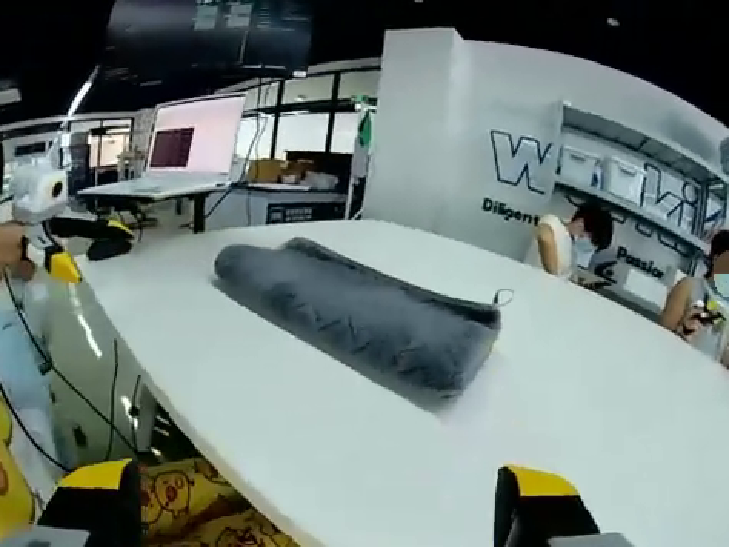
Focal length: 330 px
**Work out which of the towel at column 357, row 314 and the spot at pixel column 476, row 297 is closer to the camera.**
The towel at column 357, row 314 sits closer.

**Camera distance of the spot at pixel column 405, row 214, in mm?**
3162 mm, roughly.

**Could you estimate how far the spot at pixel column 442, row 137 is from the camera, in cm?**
Maybe 286.3 cm.

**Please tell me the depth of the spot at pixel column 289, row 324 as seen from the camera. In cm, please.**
The spot at pixel column 289, row 324 sits about 36.0 cm away.

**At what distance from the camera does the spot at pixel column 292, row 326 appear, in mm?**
About 355 mm.

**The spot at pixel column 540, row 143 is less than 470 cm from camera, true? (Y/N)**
Y

